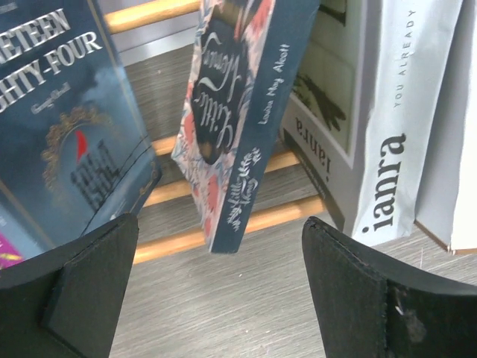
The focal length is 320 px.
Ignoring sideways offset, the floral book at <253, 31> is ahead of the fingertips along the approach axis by 8.1 cm.
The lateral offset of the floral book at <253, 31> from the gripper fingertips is 1.8 cm to the right.
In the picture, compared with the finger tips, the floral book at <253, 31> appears higher.
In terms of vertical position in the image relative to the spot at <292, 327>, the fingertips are further up.
